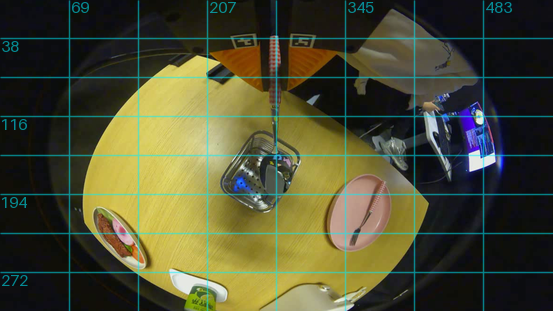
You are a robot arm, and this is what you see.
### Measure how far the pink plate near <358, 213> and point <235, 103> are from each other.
roughly 40.9cm

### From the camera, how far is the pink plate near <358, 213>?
roughly 31.4cm

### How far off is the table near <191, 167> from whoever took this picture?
roughly 26.2cm

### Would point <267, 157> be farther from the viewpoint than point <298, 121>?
no

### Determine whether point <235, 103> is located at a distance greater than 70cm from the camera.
no

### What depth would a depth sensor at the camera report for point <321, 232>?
roughly 29.4cm

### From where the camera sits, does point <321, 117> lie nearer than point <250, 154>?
no

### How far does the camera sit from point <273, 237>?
roughly 27.3cm

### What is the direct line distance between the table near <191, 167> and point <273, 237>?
roughly 22.6cm

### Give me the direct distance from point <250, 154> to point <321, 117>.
roughly 20.1cm

